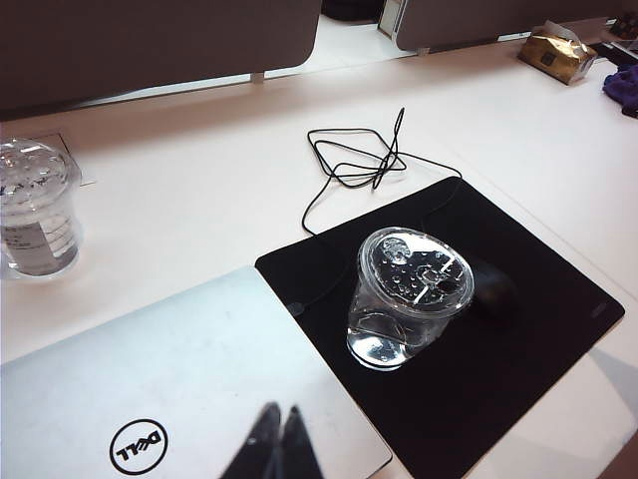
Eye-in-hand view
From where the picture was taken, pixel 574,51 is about 39 in away.
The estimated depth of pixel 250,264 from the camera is 20 in.
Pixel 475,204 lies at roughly 26 in from the camera.
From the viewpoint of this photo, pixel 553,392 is 18 in away.
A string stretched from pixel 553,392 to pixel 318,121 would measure 20 in.
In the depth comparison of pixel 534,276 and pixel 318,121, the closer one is pixel 534,276.
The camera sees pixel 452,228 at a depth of 24 in.
